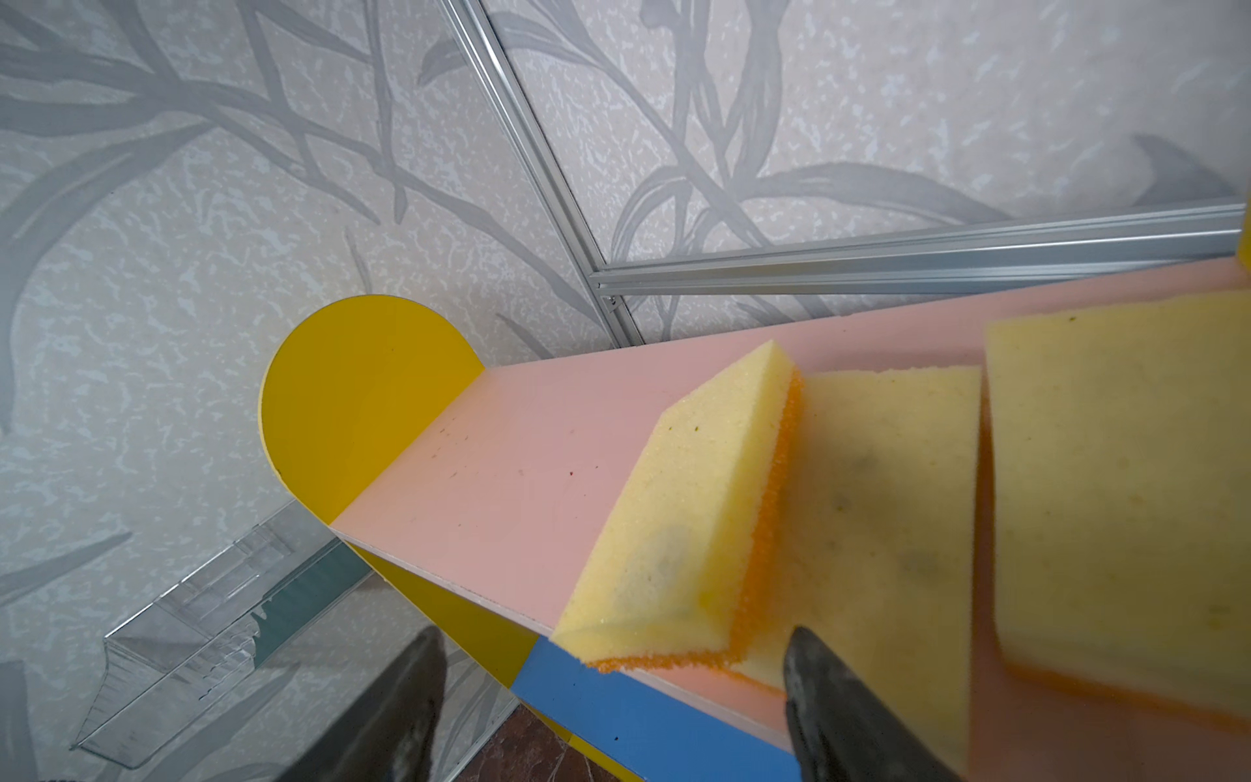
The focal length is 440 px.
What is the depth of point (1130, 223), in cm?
22.7
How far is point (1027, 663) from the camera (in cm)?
9.9
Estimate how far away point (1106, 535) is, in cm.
10.1
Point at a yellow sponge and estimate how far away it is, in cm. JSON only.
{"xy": [662, 607], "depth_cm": 12.3}
